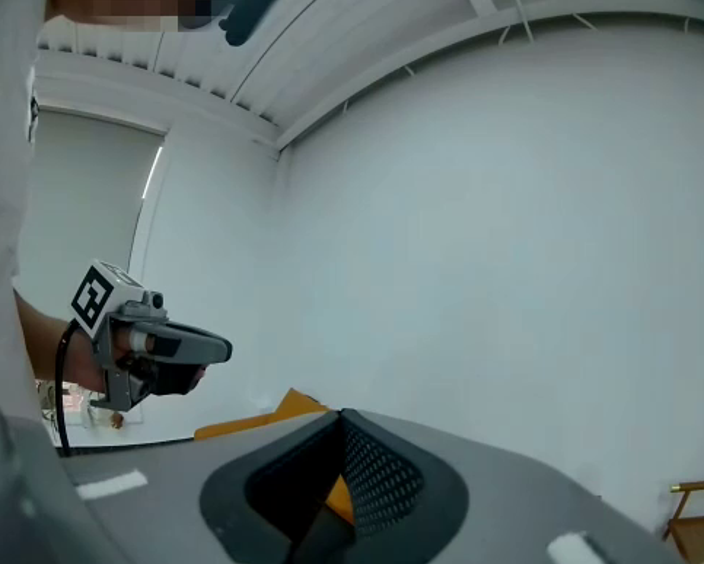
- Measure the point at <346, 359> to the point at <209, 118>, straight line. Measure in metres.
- 2.249 metres
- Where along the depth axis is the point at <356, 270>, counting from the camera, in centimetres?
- 121.4 centimetres
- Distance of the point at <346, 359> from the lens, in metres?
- 1.145 metres
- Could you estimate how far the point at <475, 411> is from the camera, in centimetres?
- 68.7 centimetres
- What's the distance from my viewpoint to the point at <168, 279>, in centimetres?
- 132.3 centimetres
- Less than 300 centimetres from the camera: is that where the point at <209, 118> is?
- yes
